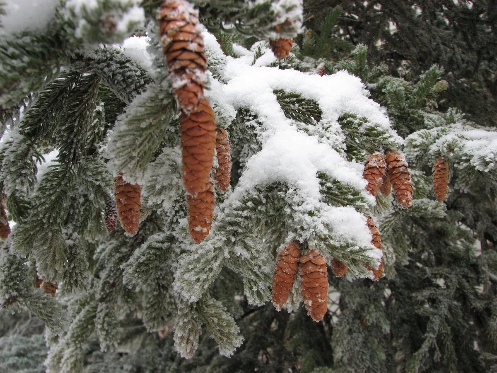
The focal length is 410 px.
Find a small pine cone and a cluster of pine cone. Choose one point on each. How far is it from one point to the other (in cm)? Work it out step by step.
Small pine cone: at (198, 146), depth ≈ 35.5 cm
Cluster of pine cone: at (312, 274), depth ≈ 43.2 cm
Difference in the image plane ≈ 16.9 cm
Depth difference = 43.2 - 35.5 = 7.7 cm
Distance = √(difference in the image plane² + depth difference²) = √(16.9² + 7.7²) = 18.6 cm
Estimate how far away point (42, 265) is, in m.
0.57
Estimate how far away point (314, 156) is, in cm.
52.1
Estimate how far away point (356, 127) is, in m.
0.53
